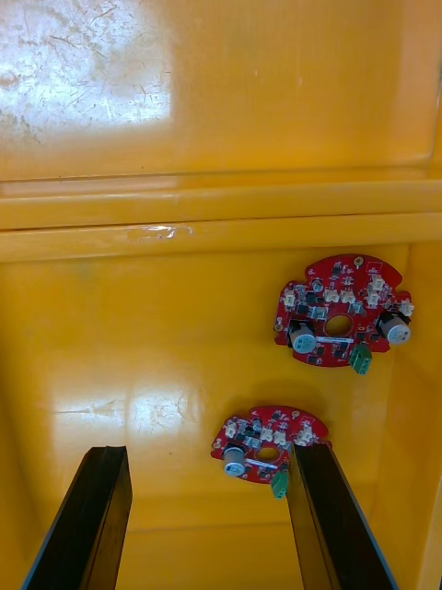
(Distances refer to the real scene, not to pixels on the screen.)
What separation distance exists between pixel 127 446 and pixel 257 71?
287 mm

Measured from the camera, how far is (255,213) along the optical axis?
0.564 ft

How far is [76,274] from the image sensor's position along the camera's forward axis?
0.805ft

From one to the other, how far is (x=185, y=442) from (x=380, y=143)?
260 mm

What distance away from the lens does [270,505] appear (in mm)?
321

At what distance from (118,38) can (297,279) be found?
7.14 inches

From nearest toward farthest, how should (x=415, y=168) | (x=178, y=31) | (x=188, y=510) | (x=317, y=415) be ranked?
(x=178, y=31)
(x=415, y=168)
(x=317, y=415)
(x=188, y=510)

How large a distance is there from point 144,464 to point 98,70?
289mm

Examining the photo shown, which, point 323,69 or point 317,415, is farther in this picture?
point 317,415

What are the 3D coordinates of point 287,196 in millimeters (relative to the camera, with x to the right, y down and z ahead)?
(35, -42, 170)

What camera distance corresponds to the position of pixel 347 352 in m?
0.265

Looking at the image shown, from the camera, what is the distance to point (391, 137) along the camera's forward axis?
22.2cm

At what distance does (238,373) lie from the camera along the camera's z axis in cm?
27.4

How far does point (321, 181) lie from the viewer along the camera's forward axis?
175 millimetres

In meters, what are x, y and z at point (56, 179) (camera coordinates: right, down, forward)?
(-0.097, -0.067, 0.225)

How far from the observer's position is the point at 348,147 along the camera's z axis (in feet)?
0.733

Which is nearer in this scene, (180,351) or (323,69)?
(323,69)

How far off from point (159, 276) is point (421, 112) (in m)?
0.193

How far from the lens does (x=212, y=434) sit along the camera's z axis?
0.958ft

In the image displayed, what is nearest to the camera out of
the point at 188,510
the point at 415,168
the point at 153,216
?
the point at 153,216

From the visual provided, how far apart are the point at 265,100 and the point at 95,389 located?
0.233m

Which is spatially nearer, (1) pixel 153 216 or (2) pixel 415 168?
(1) pixel 153 216

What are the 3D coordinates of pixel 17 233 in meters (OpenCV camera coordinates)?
(-0.093, -0.025, 0.173)
